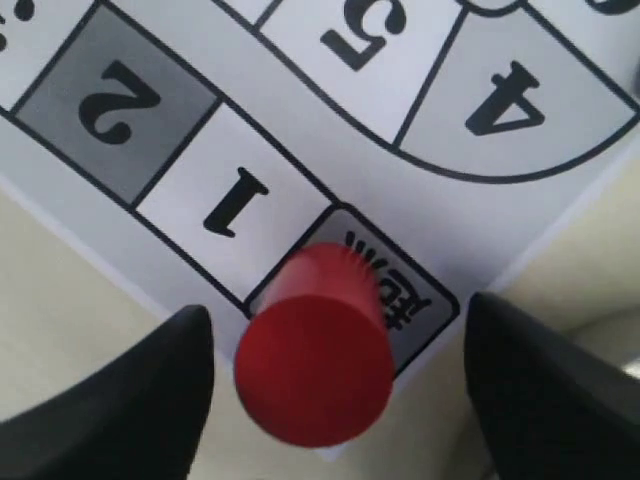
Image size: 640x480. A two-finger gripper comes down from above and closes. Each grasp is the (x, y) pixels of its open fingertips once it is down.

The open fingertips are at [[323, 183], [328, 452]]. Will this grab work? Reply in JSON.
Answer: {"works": true}

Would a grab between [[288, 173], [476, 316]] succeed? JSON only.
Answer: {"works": false, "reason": "slips"}

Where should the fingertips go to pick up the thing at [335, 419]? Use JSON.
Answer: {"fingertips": [[217, 307], [424, 336]]}

